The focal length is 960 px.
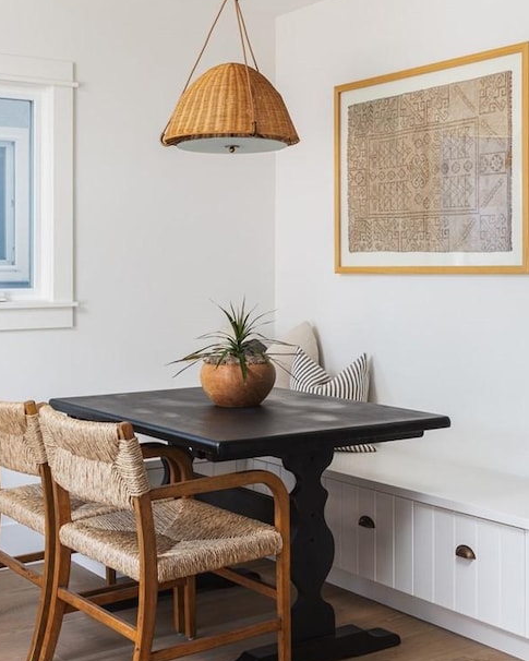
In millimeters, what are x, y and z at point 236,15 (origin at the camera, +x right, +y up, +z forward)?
(-136, 1507, 4594)

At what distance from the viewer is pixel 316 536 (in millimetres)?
3014

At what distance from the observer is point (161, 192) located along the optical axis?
4.47 m

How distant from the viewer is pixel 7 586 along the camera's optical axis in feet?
12.5

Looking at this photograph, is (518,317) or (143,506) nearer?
(143,506)

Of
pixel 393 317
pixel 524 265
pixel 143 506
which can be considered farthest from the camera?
pixel 393 317

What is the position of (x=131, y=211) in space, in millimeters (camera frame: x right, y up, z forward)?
(-606, 544, 4393)

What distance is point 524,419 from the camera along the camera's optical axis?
354cm

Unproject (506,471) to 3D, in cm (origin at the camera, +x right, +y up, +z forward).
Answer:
(91, -53, 361)

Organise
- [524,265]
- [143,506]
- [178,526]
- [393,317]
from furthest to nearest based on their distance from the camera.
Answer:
[393,317] → [524,265] → [178,526] → [143,506]

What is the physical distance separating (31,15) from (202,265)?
134cm

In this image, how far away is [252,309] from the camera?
15.7ft

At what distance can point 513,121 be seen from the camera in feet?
11.6

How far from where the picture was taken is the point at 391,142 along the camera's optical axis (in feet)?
13.5

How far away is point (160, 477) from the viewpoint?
3.89 metres

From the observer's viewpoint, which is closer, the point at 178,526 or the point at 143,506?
the point at 143,506

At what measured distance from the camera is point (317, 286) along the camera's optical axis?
4.61m

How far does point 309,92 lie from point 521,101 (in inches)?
54.5

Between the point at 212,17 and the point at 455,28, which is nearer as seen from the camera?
the point at 455,28

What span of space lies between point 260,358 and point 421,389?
0.99m

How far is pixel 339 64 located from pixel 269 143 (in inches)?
50.1

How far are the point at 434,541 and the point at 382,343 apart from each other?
1.19m

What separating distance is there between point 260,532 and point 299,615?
0.41 meters
